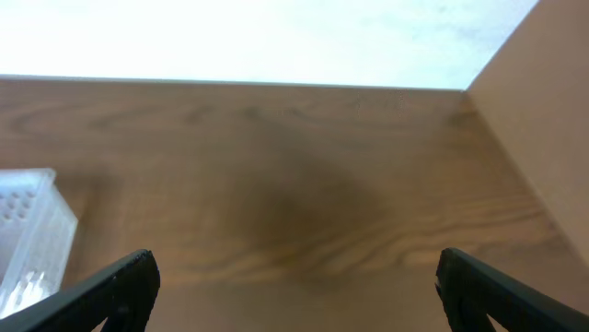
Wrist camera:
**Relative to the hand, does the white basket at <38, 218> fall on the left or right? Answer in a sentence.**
From the hand's current position, the white basket at <38, 218> is to the left.

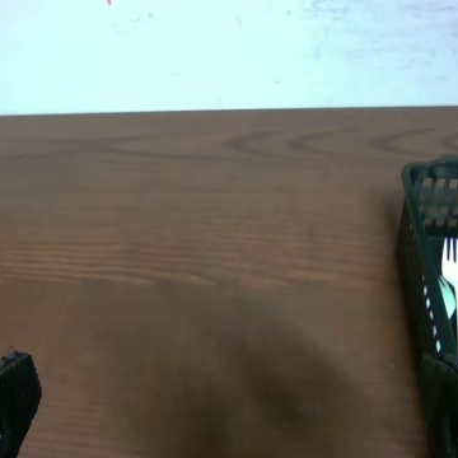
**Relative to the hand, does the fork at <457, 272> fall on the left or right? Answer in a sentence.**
From the hand's current position, the fork at <457, 272> is to the right.

